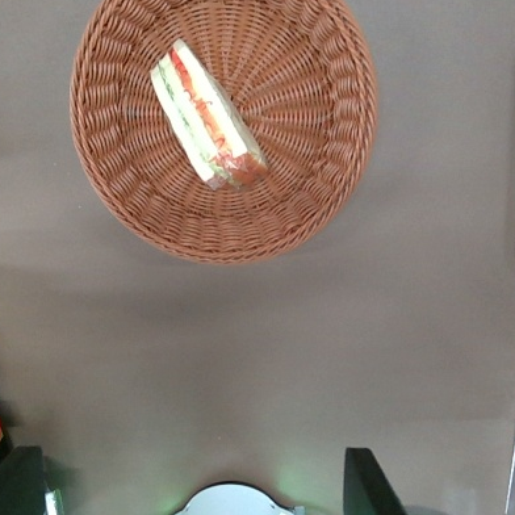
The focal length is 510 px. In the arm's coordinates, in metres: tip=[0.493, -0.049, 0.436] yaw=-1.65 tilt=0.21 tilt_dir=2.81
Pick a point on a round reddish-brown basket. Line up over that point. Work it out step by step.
Round reddish-brown basket: pixel (275, 34)
Spot straight below the gripper: (243, 200)
Error right in the picture ≈ 0.031 m
Error up in the picture ≈ 0.163 m
Picture right, in the arm's axes = (cos(yaw), sin(yaw)) = (cos(-1.65), sin(-1.65)) = (-0.079, -0.997)
Picture up, in the arm's axes = (-sin(yaw), cos(yaw)) = (0.997, -0.079)
Move = error right × picture right + error up × picture up = 0.031 × (-0.079, -0.997) + 0.163 × (0.997, -0.079) = (0.160, -0.044) m
Target = tip + move = (0.493, -0.049) + (0.160, -0.044) = (0.653, -0.093) m
Length of the move = √(0.160² + (-0.044)²) = 0.166 m
Lined up before moving (within 0.02 m)? 0.166 ≥ 0.02, so no
